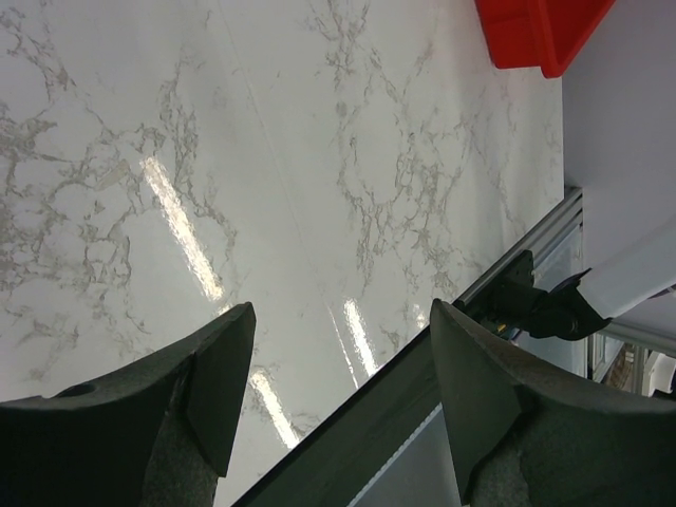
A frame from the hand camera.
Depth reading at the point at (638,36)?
23.1 inches
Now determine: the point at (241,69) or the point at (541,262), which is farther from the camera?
The point at (541,262)
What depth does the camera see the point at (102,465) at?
2.4 inches
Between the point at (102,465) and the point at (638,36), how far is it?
30.7 inches
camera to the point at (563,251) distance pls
29.4 inches
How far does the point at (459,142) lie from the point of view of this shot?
19.1 inches
